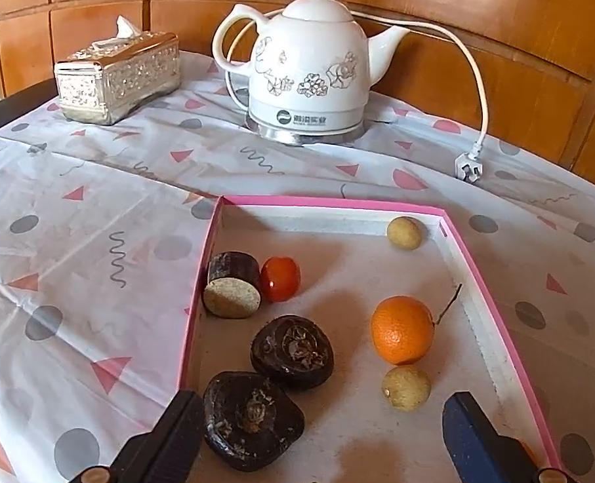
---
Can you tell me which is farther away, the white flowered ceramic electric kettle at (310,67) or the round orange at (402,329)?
the white flowered ceramic electric kettle
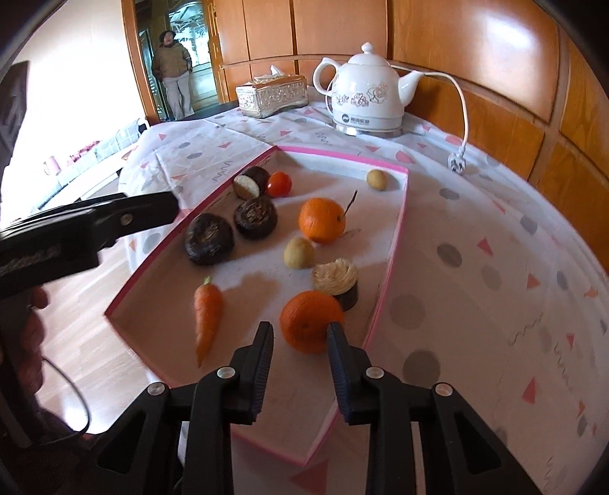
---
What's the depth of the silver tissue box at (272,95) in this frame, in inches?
18.7 inches
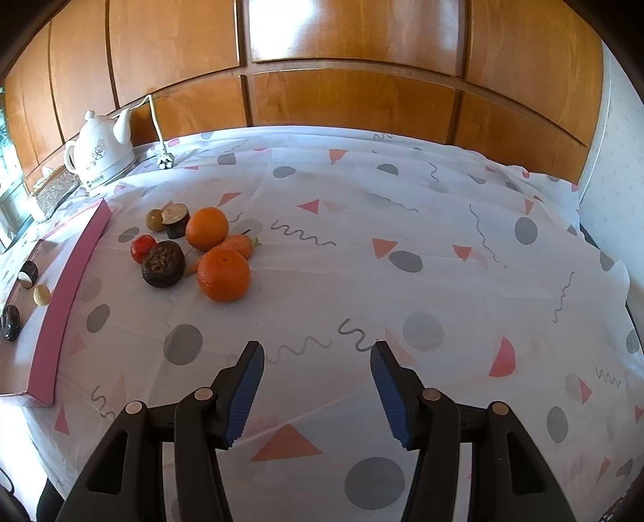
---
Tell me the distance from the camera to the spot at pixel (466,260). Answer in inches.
7.9 inches
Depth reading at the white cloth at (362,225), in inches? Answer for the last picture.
9.2 inches
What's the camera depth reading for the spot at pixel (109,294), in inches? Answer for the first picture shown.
10.1 inches
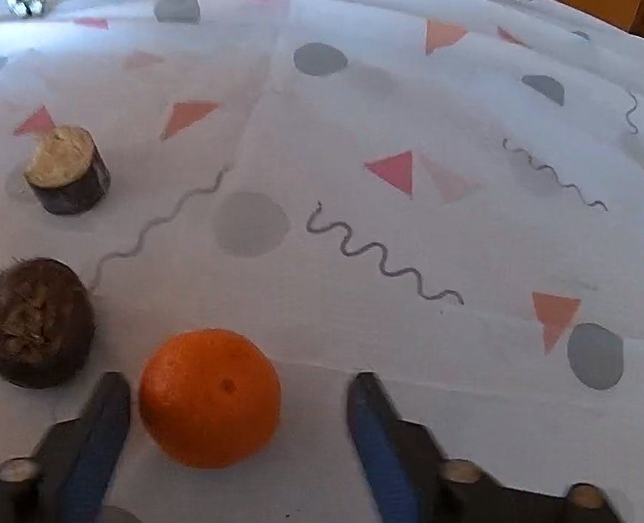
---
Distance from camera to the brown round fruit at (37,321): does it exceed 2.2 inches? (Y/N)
Y
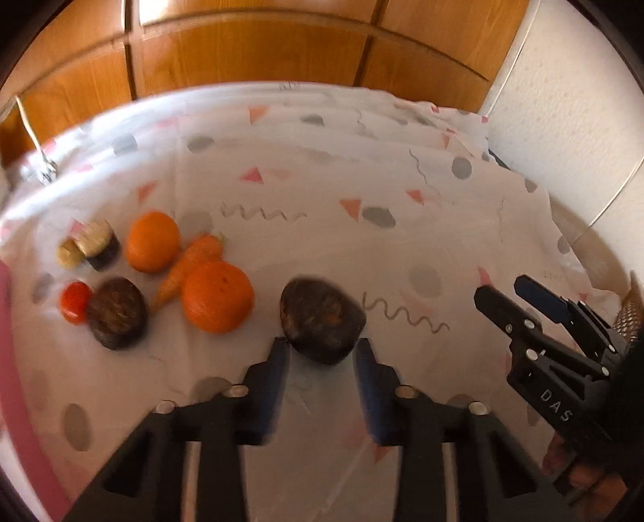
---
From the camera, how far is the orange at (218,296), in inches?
4.3 inches
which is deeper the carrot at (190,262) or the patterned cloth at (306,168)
the patterned cloth
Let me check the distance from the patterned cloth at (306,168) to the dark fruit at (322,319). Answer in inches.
6.7 inches
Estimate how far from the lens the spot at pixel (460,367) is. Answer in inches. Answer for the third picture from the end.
5.3 inches
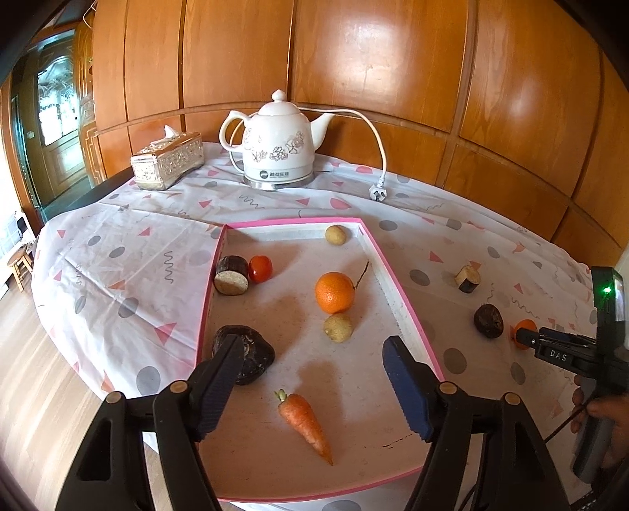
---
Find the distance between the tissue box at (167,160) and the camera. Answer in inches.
16.7 inches
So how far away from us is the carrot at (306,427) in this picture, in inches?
5.6 inches
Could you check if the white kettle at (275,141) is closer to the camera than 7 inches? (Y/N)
N
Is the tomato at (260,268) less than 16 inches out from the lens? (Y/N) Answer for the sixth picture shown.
Y
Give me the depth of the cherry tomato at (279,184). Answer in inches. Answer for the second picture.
9.5 inches
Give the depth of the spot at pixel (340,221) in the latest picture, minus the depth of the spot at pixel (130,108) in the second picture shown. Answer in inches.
-46.4 inches
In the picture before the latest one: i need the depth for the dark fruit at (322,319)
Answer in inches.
4.3 inches
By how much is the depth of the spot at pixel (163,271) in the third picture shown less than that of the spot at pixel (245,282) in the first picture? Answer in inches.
2.4 inches
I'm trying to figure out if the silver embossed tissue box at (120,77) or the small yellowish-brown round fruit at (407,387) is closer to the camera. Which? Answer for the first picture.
the small yellowish-brown round fruit
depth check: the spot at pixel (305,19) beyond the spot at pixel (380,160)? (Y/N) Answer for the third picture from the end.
Y
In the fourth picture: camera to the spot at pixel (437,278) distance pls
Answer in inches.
6.7 inches
